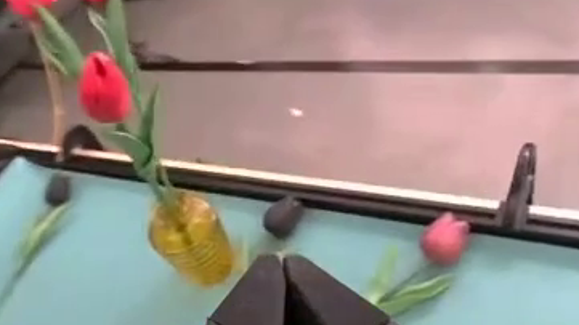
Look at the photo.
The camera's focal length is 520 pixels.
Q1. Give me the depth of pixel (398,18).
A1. 7.8 feet

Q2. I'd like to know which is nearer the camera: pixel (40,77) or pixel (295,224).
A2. pixel (295,224)

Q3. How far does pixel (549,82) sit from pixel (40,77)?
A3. 8.7 feet

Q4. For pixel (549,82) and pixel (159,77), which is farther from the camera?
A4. pixel (159,77)

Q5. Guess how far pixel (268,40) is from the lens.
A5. 8.5 feet

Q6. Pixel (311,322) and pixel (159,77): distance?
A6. 8.8 feet

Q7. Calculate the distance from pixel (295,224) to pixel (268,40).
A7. 7.0 feet

